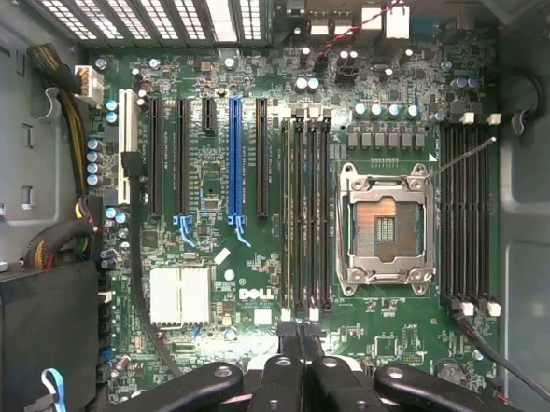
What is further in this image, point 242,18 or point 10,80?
point 242,18

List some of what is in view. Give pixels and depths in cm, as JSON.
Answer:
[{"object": "empty processor socket", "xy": [386, 226], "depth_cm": 28.7}]

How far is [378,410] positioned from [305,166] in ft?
0.729

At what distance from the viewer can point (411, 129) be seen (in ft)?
0.955

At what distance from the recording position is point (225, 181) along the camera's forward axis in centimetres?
28.8

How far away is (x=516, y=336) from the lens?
0.274 metres

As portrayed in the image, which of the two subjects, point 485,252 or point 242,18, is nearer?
point 242,18

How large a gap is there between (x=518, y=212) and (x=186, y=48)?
28.5 cm

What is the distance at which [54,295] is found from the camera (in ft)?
0.692

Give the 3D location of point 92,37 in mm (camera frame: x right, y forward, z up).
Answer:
(-136, 272, 126)

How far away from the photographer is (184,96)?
0.289 meters

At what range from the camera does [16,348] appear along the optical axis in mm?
177

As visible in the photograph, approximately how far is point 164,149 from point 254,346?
170 millimetres

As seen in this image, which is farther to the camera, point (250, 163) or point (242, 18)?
point (250, 163)

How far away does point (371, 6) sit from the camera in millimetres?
263

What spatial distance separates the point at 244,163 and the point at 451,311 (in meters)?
0.196

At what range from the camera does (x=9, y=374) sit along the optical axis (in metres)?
0.172

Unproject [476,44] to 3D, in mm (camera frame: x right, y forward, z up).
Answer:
(162, 295, 130)
